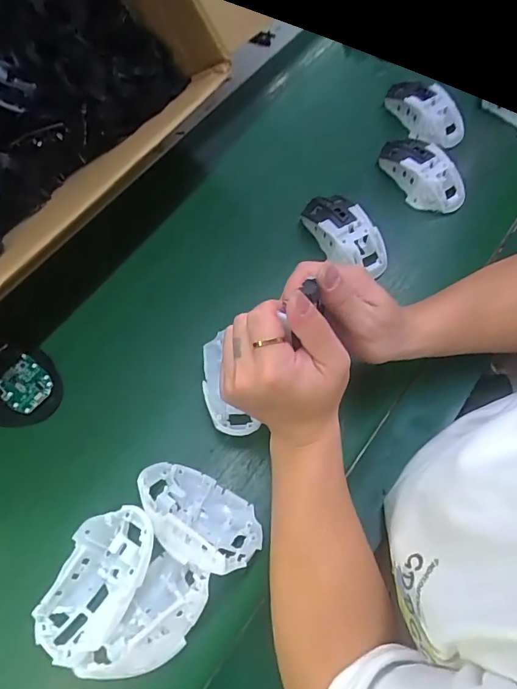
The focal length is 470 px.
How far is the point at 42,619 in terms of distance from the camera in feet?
1.199

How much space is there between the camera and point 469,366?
48.1 cm

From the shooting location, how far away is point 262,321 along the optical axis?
0.324 meters

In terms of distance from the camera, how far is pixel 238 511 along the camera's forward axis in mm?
409

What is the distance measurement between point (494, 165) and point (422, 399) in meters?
0.317

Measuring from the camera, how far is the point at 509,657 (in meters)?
0.205

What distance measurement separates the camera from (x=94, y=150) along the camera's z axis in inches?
19.94

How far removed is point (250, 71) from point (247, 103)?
0.047m

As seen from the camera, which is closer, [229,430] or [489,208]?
[229,430]

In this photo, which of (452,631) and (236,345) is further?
(236,345)

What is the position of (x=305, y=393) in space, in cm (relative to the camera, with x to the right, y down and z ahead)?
(3.3, 3.4, 32.9)

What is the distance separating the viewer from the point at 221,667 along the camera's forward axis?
378 millimetres

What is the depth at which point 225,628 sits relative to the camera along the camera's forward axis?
0.387 metres

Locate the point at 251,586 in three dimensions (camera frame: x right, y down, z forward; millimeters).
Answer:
(-6, 202, 395)

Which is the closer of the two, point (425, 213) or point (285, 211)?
point (425, 213)

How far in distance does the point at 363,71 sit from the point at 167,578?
0.667 metres

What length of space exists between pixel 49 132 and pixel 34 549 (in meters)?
0.397

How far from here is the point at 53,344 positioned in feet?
1.587

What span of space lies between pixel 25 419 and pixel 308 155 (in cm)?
47.0

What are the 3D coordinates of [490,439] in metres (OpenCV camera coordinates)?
(0.146, 0.060, 0.297)

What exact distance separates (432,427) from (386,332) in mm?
136

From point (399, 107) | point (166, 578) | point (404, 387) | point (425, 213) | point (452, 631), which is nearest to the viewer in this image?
point (452, 631)

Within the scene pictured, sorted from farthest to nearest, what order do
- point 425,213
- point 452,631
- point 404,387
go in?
point 425,213 → point 404,387 → point 452,631
